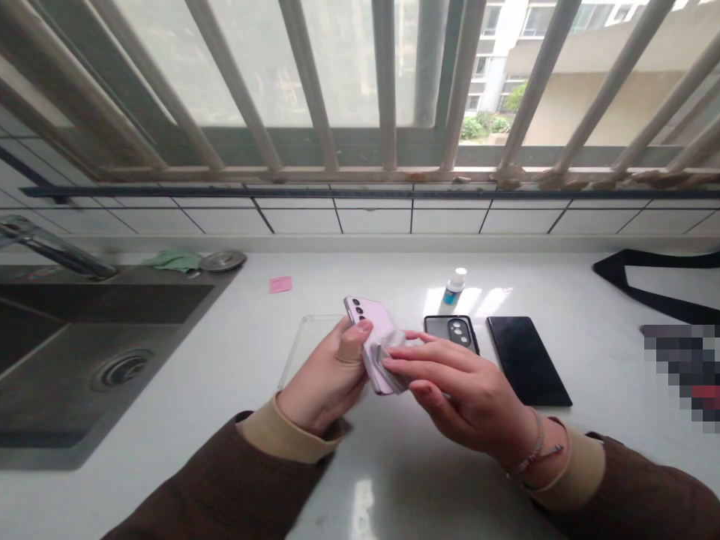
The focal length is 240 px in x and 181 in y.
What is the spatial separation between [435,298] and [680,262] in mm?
620

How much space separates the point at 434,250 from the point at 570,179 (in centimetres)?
28.8

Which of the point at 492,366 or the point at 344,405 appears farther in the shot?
the point at 344,405

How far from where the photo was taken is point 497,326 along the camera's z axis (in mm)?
357

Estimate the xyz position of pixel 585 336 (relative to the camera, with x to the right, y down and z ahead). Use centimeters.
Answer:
(35.2, 14.0, 32.2)

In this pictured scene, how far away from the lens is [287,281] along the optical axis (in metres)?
0.509

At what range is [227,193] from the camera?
1.600ft

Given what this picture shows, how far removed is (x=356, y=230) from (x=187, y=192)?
313mm

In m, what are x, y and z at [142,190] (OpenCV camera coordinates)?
(-0.385, -0.192, 0.509)

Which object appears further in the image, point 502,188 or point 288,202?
point 288,202

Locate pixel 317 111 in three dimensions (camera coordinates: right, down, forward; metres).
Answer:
(-0.058, -0.303, 0.362)

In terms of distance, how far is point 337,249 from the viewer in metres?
0.541

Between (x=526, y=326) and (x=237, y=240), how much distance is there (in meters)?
0.618

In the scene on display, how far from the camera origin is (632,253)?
16.97 inches

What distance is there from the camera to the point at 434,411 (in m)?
0.186

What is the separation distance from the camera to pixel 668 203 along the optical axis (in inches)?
14.39

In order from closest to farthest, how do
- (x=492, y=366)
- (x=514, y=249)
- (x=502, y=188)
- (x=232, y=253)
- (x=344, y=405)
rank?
(x=492, y=366) → (x=344, y=405) → (x=502, y=188) → (x=514, y=249) → (x=232, y=253)

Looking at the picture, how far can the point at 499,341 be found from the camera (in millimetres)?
338

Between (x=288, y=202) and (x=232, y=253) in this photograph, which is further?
(x=232, y=253)

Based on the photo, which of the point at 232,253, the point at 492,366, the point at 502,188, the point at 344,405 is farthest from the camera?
the point at 232,253

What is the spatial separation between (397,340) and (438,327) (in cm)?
12.9

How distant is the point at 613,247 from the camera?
43.7 centimetres

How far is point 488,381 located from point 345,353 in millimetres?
136
